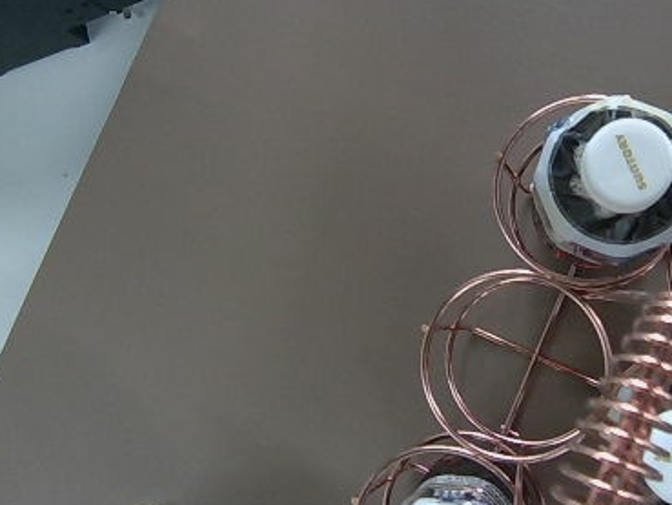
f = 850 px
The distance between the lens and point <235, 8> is 22.3 inches.
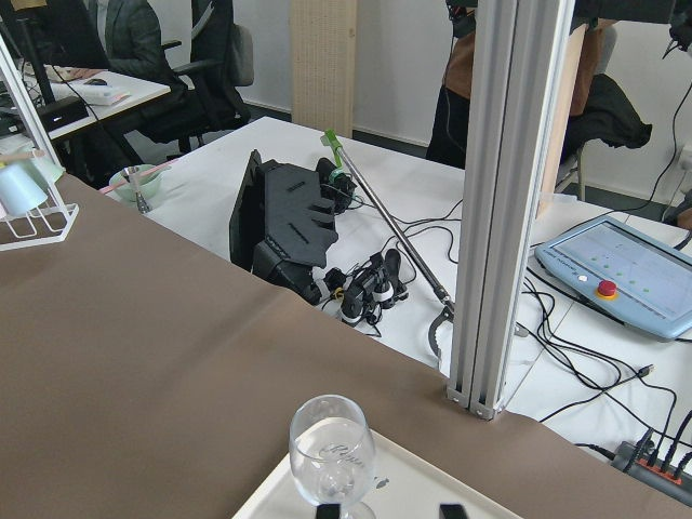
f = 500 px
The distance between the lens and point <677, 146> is 84.9 inches.
